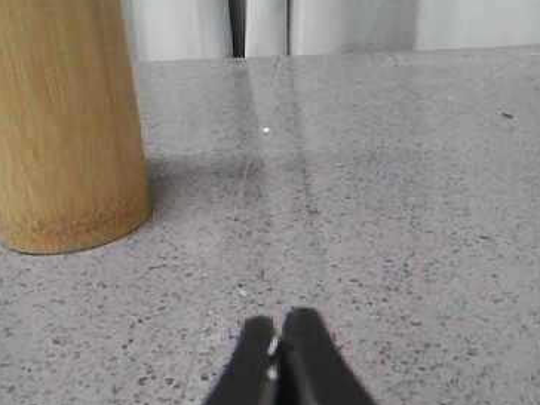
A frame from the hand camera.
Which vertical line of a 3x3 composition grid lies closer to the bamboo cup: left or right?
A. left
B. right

A

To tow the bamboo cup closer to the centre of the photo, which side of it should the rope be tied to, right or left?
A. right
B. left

A

